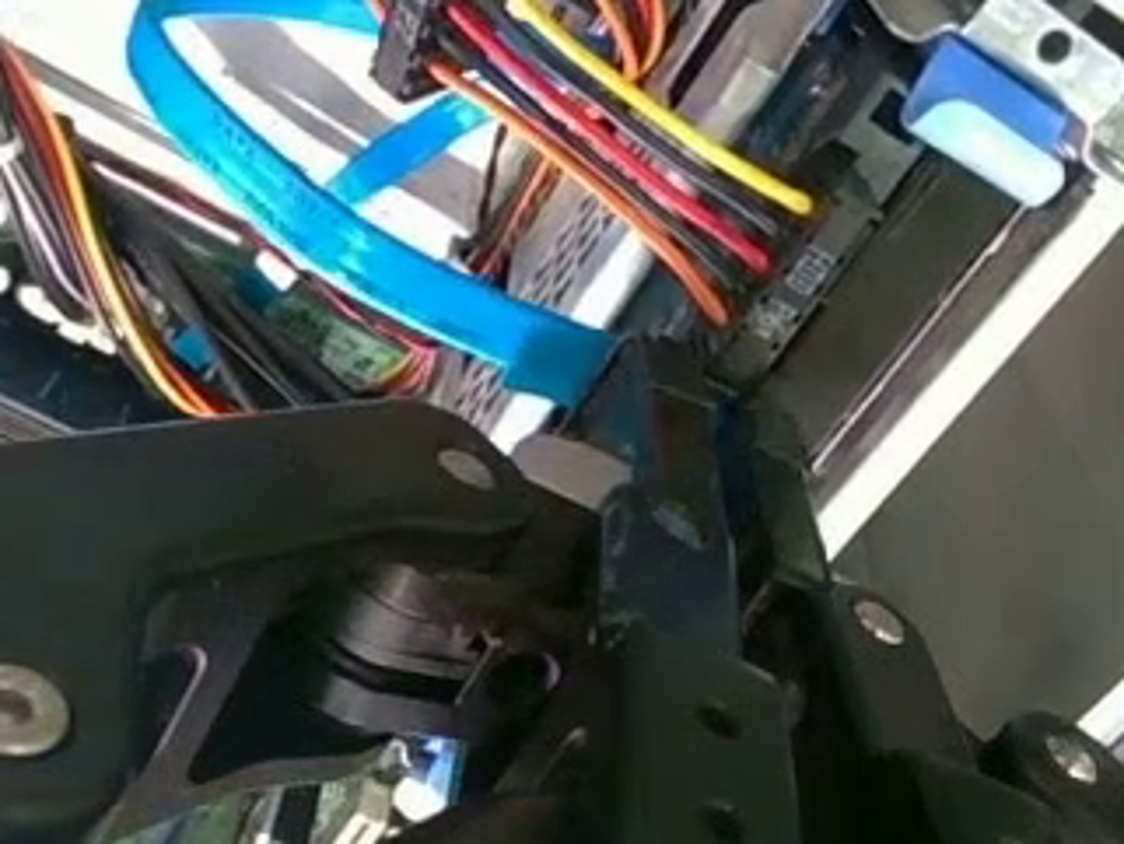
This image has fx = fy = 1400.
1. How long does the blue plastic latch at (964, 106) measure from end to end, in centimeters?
1.7 cm
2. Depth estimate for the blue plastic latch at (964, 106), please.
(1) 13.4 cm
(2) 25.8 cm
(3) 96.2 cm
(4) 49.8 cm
(1)
